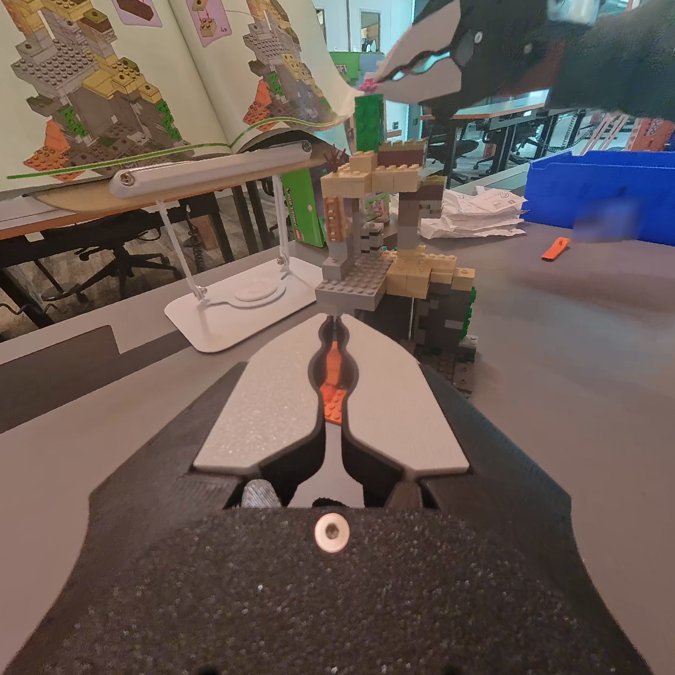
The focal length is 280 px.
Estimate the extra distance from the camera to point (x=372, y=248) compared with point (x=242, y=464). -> My estimate is 18.6 centimeters.
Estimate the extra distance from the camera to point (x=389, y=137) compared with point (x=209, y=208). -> My estimate is 31.3 centimeters.
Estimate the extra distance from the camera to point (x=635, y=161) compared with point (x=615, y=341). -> My estimate is 25.2 centimeters.
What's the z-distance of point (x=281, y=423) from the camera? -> Depth: 7.3 centimeters.
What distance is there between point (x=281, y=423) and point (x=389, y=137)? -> Just about 223.2 centimeters.
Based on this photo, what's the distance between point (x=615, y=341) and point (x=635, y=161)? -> Estimated: 50.6 centimeters.
